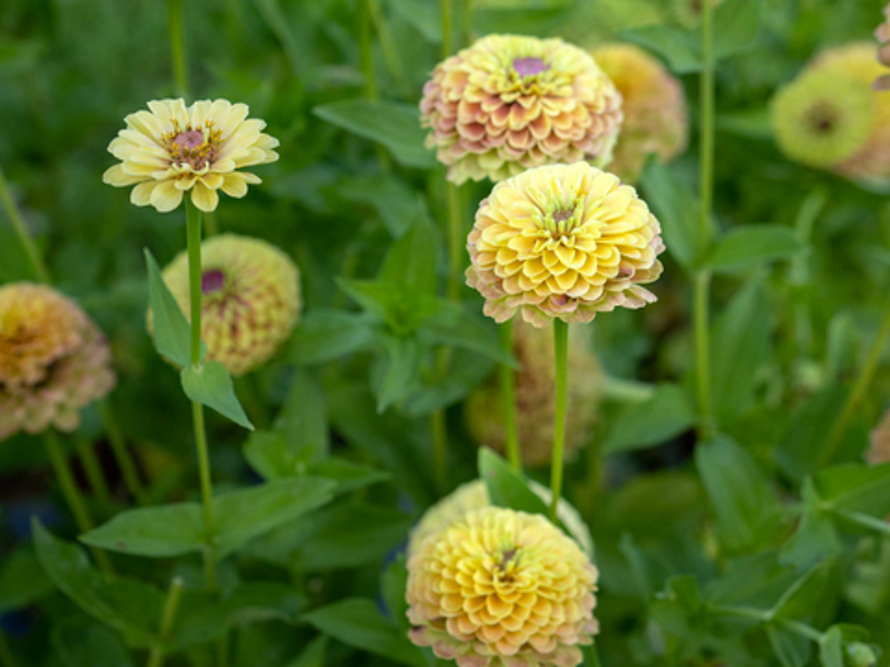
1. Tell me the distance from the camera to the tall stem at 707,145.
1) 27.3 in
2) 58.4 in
1) 27.3 in
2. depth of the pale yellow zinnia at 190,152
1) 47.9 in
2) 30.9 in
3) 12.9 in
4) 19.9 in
4) 19.9 in
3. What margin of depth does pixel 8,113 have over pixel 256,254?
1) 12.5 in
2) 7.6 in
1) 12.5 in
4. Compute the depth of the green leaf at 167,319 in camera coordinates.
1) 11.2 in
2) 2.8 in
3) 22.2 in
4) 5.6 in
3) 22.2 in
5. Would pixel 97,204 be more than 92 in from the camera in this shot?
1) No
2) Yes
1) No
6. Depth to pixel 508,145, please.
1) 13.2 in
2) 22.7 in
2) 22.7 in
